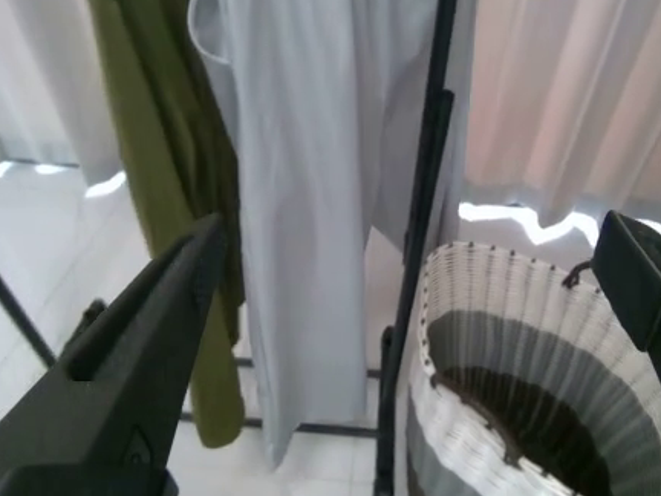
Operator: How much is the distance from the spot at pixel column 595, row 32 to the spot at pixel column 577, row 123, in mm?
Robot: 238 mm or so.
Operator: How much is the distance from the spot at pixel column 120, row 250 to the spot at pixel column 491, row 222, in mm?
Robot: 1116 mm or so.
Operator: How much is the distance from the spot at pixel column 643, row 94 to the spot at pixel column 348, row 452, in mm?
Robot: 1155 mm or so.
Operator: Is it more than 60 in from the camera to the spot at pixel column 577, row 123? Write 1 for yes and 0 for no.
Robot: 0
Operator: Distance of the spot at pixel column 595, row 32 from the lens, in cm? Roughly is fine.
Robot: It's 115 cm away.
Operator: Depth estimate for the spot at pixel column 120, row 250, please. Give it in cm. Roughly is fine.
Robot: It's 144 cm away.
